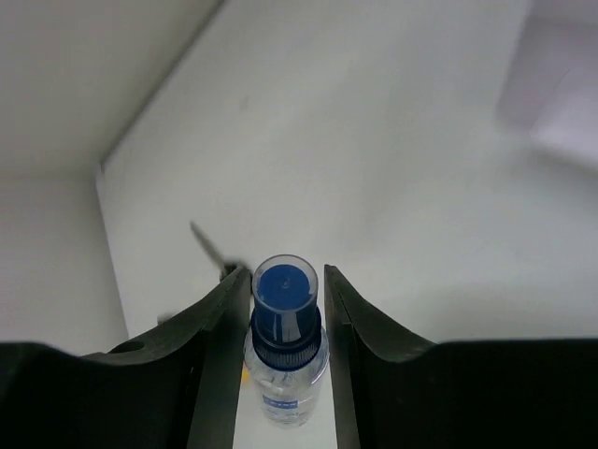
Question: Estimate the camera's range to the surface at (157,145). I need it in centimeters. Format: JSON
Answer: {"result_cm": 56.8}

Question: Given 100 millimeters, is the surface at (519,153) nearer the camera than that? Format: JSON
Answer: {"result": false}

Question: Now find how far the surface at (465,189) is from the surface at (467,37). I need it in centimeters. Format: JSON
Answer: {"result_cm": 10.1}

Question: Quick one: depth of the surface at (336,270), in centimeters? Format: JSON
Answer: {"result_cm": 13.8}

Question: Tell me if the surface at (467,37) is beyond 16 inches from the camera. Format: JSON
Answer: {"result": false}

